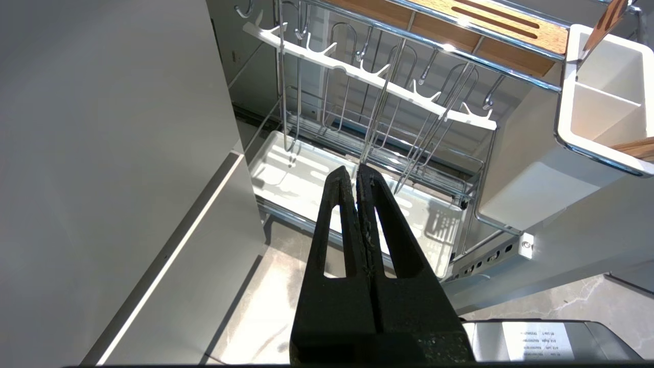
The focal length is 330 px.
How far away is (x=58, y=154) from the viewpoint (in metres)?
0.177

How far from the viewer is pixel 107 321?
0.283m

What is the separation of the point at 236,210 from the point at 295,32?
24.7 centimetres

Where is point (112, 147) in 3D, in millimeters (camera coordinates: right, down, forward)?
(-137, -27, 212)

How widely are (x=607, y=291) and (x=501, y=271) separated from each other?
56.2 cm

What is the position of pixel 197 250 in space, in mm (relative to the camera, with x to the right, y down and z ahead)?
(-155, 73, 402)

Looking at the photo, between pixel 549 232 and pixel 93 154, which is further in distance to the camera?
pixel 549 232

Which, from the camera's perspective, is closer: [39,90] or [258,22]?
[39,90]

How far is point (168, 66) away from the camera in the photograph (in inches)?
9.15

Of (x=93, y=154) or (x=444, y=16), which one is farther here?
(x=444, y=16)

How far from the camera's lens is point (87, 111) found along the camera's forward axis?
0.603ft

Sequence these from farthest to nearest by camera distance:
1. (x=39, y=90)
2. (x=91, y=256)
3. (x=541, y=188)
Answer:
1. (x=541, y=188)
2. (x=91, y=256)
3. (x=39, y=90)

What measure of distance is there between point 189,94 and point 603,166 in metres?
0.342

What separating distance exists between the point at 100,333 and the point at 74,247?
0.112 metres

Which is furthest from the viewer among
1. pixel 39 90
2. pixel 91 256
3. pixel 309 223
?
pixel 309 223

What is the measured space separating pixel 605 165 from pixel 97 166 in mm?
375

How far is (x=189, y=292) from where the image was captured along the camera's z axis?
1.416ft

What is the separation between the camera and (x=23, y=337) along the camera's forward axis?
206mm

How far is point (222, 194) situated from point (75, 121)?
23.0 cm

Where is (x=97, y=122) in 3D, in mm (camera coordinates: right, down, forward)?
(-134, -39, 193)

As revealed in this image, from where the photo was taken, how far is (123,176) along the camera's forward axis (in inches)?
9.08

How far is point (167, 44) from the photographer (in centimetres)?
22.4

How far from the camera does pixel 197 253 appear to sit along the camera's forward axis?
40.4 centimetres
